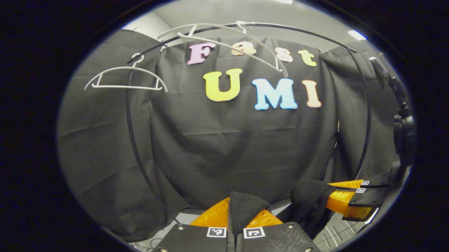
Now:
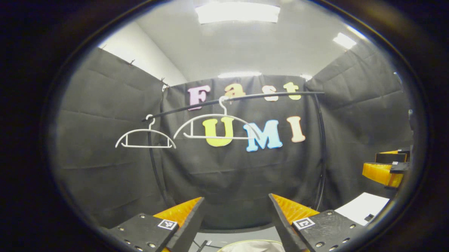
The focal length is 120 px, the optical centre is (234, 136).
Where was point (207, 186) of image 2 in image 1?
[203, 152]
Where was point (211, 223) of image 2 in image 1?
[206, 202]
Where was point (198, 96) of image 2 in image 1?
[201, 51]
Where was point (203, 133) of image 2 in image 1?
[203, 87]
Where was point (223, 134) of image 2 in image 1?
[228, 87]
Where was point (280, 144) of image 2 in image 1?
[294, 105]
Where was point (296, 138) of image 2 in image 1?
[311, 103]
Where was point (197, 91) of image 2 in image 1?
[200, 47]
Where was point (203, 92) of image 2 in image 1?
[206, 47]
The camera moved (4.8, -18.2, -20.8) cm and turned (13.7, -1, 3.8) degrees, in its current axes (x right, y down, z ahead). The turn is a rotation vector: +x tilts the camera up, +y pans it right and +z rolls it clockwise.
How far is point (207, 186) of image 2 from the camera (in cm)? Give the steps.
In image 1: (203, 152)
Lens distortion: too large to triangulate
Depth by eye ≈ 106.4 cm
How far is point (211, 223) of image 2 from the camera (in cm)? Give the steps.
In image 1: (206, 202)
Lens distortion: too large to triangulate
Depth by eye ≈ 102.7 cm
